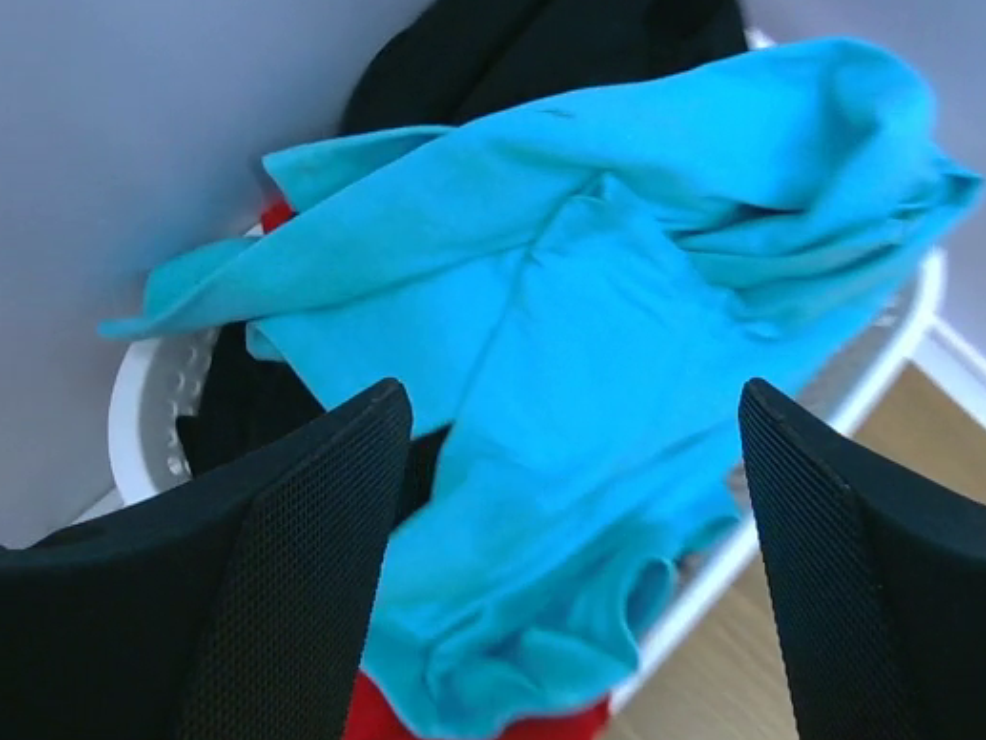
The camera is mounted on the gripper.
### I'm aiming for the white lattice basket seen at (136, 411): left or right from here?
Left

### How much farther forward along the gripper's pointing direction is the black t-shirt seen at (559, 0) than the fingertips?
176 millimetres

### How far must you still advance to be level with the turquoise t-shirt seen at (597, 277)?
111 millimetres

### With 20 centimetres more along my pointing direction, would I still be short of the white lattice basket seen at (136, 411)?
Nope

